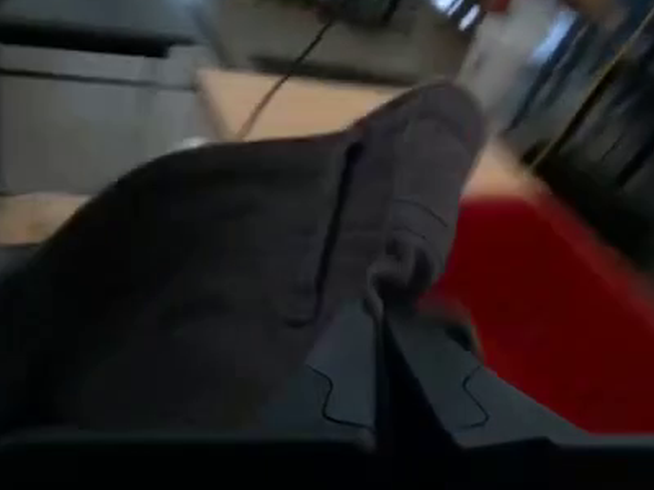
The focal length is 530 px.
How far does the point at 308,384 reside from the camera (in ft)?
0.225

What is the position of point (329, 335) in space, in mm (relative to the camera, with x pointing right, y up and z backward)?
(0, -15, -86)

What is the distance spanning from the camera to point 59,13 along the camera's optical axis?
0.923 meters

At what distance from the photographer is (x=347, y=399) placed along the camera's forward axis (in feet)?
0.214

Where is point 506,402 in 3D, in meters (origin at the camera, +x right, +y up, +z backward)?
(0.022, -0.019, -0.065)

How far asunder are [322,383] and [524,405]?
0.081 feet

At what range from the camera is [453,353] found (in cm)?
7.9

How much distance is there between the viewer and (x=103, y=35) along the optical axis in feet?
3.171

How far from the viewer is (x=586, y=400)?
660 millimetres

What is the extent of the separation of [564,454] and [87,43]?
3.622 ft

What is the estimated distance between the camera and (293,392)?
6.7cm

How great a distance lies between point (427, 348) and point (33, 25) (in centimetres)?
103.5

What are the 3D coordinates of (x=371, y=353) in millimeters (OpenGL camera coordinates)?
(7, -16, -80)

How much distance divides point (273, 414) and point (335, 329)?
0.029 metres

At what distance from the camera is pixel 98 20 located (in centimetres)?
96.2

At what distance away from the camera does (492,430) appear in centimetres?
5.8
